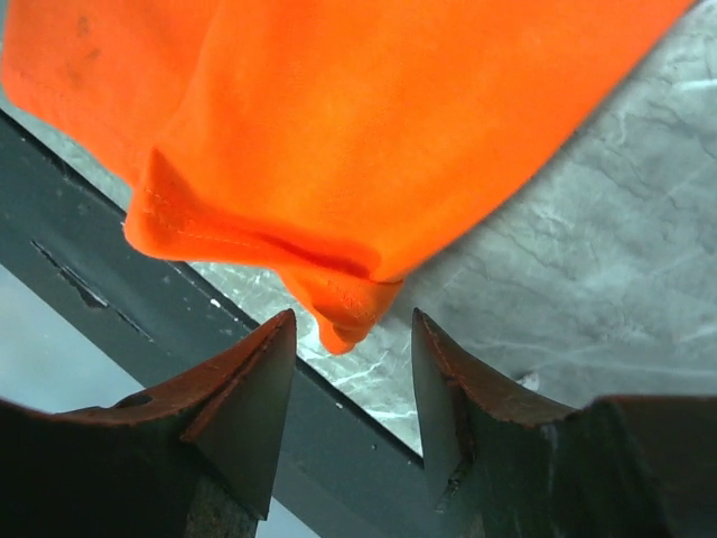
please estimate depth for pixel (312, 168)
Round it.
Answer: 0.14 m
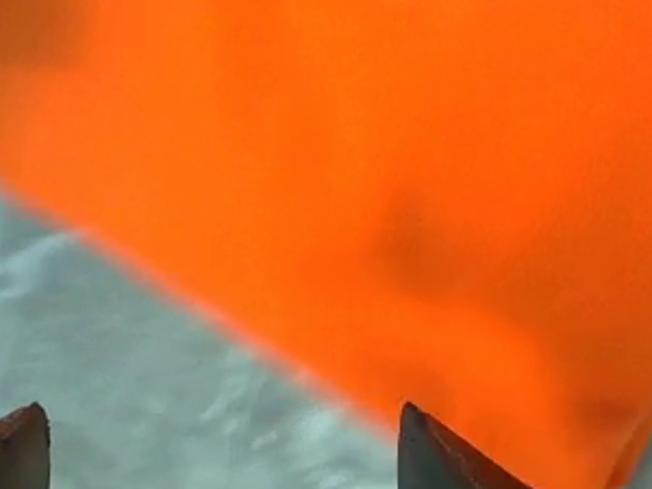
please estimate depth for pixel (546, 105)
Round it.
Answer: 0.16 m
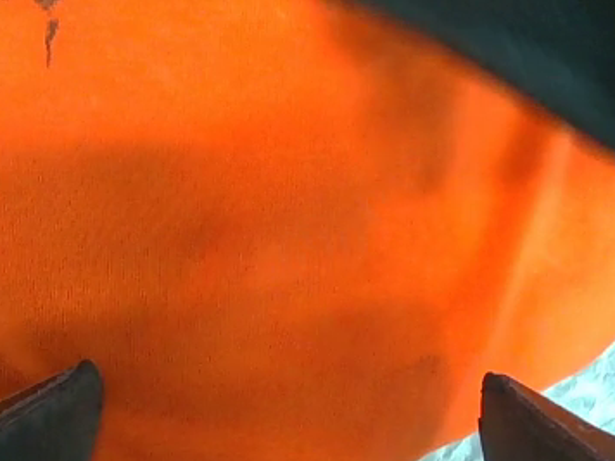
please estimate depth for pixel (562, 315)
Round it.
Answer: 0.21 m
